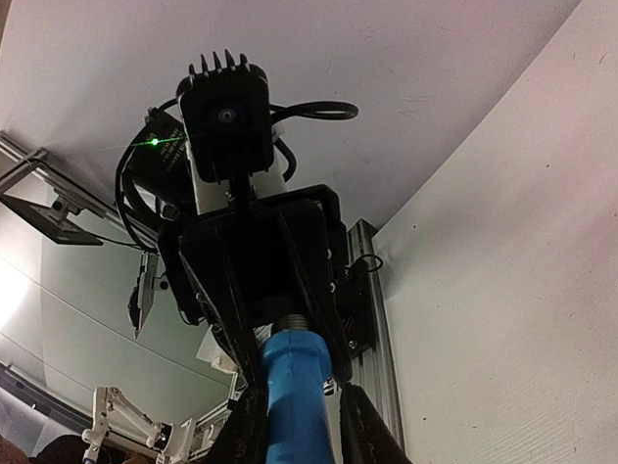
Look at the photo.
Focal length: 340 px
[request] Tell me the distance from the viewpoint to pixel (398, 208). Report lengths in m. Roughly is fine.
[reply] 0.67 metres
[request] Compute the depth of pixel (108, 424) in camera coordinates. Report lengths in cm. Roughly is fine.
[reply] 73 centimetres
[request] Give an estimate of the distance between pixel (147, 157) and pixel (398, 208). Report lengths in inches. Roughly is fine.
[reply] 22 inches
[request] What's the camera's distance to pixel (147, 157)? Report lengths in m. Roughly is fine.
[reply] 0.21 metres
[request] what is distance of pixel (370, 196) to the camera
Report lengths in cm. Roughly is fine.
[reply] 66 centimetres
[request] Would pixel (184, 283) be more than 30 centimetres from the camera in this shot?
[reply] No
